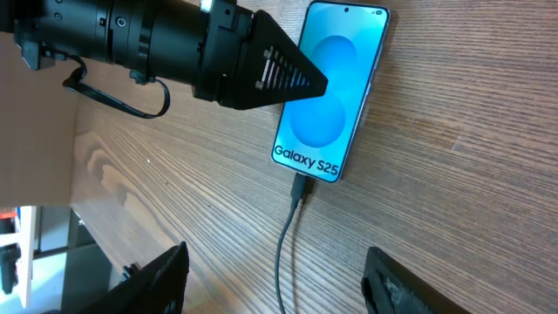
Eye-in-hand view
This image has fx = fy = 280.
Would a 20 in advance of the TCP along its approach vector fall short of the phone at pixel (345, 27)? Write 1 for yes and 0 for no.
0

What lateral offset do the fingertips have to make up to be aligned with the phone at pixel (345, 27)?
About 5.6 cm right, I think.

